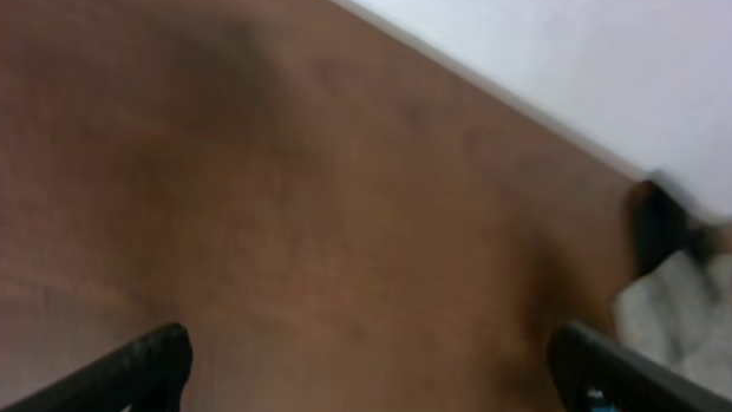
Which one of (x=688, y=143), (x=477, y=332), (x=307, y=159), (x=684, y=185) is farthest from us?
(x=684, y=185)

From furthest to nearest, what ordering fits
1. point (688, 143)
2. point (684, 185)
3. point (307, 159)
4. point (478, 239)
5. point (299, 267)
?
point (684, 185)
point (688, 143)
point (478, 239)
point (307, 159)
point (299, 267)

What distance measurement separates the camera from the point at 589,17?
39.9 centimetres

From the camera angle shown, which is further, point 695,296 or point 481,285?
point 695,296

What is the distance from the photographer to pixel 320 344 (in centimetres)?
32.4

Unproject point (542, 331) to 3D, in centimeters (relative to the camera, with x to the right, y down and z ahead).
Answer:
(21.9, 15.6, 47.1)

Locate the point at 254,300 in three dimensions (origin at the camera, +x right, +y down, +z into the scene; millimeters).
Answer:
(-88, 75, 304)

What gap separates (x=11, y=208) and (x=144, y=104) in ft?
0.358

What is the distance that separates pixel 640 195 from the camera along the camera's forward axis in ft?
2.229

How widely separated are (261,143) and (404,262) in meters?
0.179

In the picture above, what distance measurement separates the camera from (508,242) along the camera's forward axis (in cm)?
47.4

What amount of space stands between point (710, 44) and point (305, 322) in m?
0.516

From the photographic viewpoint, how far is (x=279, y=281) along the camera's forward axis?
0.317 meters

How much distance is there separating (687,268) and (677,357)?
153mm

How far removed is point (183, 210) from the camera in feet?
0.957

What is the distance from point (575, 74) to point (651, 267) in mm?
361

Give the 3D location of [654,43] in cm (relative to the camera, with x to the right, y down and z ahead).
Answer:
(32.1, -18.2, 41.9)

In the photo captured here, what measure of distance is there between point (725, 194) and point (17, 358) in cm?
103.4

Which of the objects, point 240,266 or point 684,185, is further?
point 684,185

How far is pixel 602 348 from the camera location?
7.6 centimetres

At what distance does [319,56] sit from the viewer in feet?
1.273

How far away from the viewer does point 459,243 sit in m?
0.431

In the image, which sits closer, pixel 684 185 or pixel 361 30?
pixel 361 30
